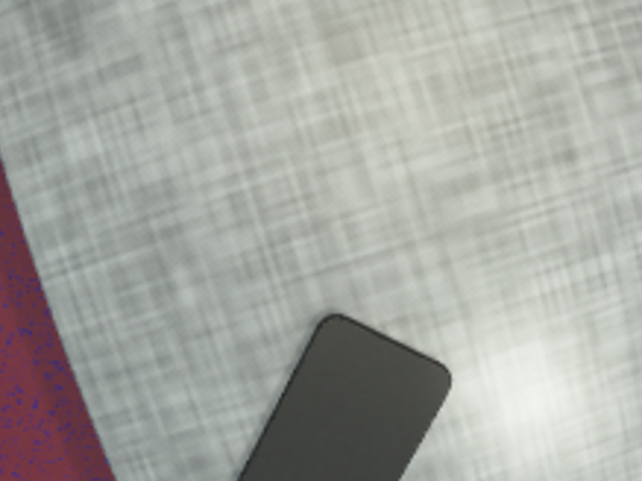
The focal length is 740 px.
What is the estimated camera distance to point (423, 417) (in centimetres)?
37.5

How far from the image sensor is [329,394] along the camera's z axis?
0.372m

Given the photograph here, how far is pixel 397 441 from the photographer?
0.375m

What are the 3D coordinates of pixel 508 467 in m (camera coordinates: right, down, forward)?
(0.105, 0.125, 0.387)

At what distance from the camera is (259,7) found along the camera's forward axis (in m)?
0.365

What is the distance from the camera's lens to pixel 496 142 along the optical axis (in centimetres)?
37.4

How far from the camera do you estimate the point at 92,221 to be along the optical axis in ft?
1.213

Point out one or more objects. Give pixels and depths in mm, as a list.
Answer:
- phone (326, 461): 375 mm

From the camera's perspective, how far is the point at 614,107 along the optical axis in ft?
1.230

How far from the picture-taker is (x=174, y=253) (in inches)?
14.67
